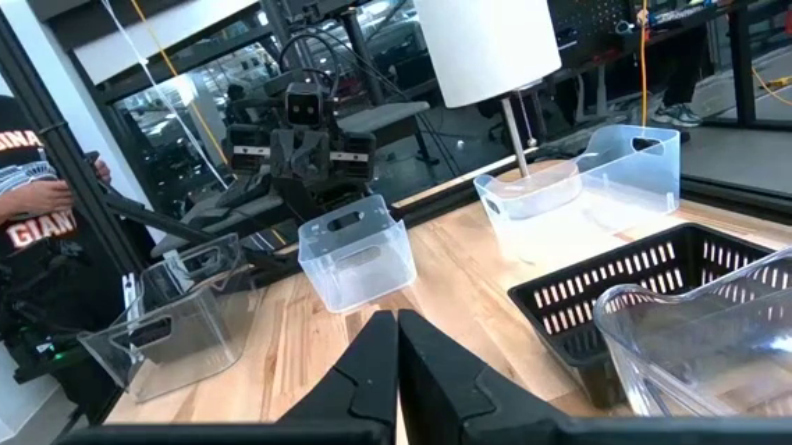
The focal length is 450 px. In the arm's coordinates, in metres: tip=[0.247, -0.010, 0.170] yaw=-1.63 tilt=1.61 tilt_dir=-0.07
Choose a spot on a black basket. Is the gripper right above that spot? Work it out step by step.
Black basket: pixel (682, 257)
Where the gripper would land: below the picture
Offset right in the picture ≈ 0.215 m
Offset up in the picture ≈ 0.247 m
Picture right, in the arm's axes = (cos(yaw), sin(yaw)) = (cos(-1.63), sin(-1.63)) = (-0.059, -0.998)
Picture up, in the arm's axes = (-sin(yaw), cos(yaw)) = (0.998, -0.059)
Move = offset right · picture right + offset up · picture up = 0.215 · (-0.059, -0.998) + 0.247 · (0.998, -0.059) = (0.234, -0.229) m
Target = tip + move = (0.247, -0.010) + (0.234, -0.229) = (0.481, -0.239) m
Distance to move = √(0.234² + (-0.229)²) = 0.327 m
Lined up (within 0.02 m)? 0.327 ≥ 0.02, so no
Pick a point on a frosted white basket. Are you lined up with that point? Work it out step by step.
Frosted white basket: pixel (357, 263)
Where the gripper would land: below the picture
Offset right in the picture ≈ -0.060 m
Offset up in the picture ≈ 0.420 m
Picture right, in the arm's axes = (cos(yaw), sin(yaw)) = (cos(-1.63), sin(-1.63)) = (-0.059, -0.998)
Picture up, in the arm's axes = (-sin(yaw), cos(yaw)) = (0.998, -0.059)
Move = offset right · picture right + offset up · picture up = -0.060 · (-0.059, -0.998) + 0.420 · (0.998, -0.059) = (0.423, 0.035) m
Target = tip + move = (0.247, -0.010) + (0.423, 0.035) = (0.670, 0.025) m
Distance to move = √(0.423² + 0.035²) = 0.424 m
Lined up (within 0.02 m)? 0.424 ≥ 0.02, so no
